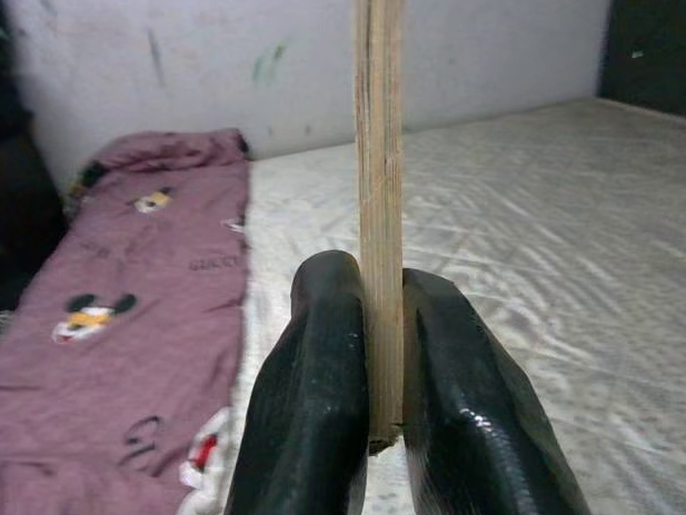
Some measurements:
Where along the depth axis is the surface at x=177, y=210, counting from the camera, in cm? 109.7 cm
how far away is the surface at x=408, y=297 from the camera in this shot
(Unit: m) 0.079 m
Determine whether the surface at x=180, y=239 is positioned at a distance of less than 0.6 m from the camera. No
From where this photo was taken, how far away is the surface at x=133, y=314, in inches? 30.6 in
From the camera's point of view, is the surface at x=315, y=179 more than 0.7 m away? Yes
